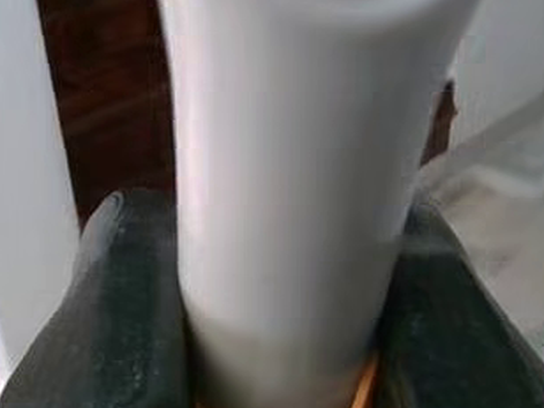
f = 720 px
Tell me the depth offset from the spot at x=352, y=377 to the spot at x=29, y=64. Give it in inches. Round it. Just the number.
29
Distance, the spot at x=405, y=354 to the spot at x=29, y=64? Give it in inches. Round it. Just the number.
32
